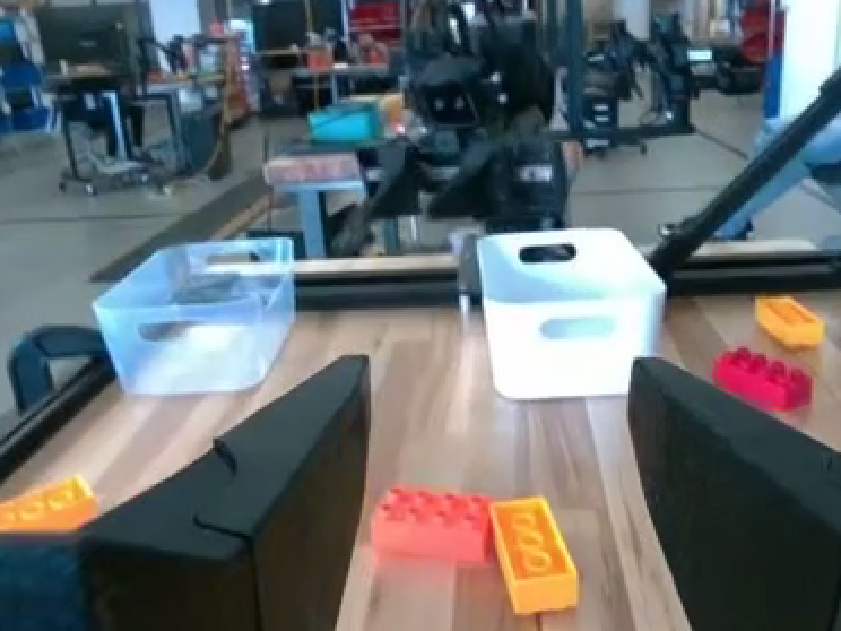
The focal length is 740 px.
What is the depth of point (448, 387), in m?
0.60
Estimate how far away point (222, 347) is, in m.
0.61
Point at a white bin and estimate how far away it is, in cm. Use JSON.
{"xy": [573, 308], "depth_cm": 53.9}
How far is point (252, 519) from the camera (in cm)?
6.0
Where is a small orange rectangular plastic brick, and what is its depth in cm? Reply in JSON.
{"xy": [539, 568], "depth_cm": 36.1}
